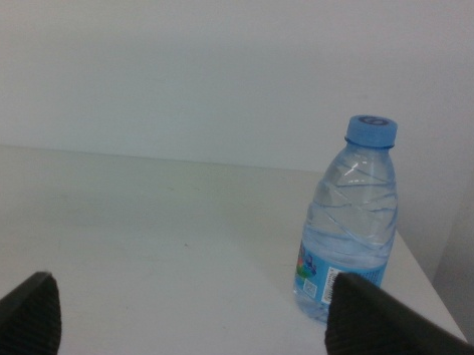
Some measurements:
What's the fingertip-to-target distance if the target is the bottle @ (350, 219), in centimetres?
23.2 cm

